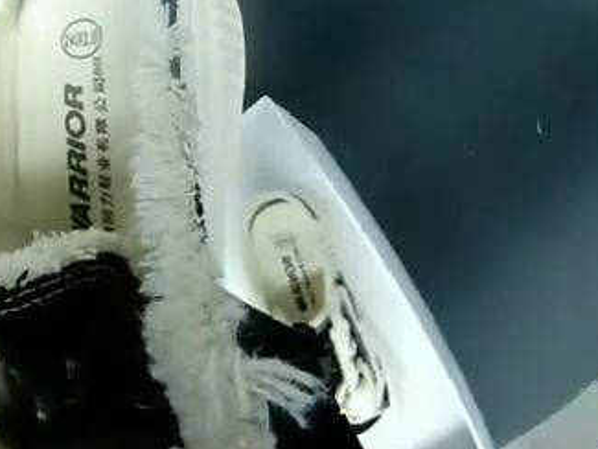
How much distance separates the camera from the spot at (449, 236)?
[a] 1204 mm
[b] 326 mm
[c] 170 mm
[d] 627 mm
[b] 326 mm
What's the distance to the spot at (264, 218) from the camera position?
[a] 553 mm
[b] 326 mm
[b] 326 mm
The spot at (293, 92): less than 200 mm from camera?
[a] No
[b] Yes
[a] No
I'd like the distance from the camera to the spot at (337, 164).
[a] 46 mm
[b] 345 mm
[c] 176 mm
[d] 90 mm
[b] 345 mm
What's the depth of the spot at (455, 381) in this frame?
[a] 328 mm
[b] 174 mm
[a] 328 mm
Along the viewing direction, how far away is the spot at (356, 107)?
[a] 339 mm
[b] 87 mm
[c] 44 mm
[d] 172 mm
[a] 339 mm
I'm checking: the spot at (459, 308) further than 700 mm from the camera?
[a] No
[b] Yes
[a] No
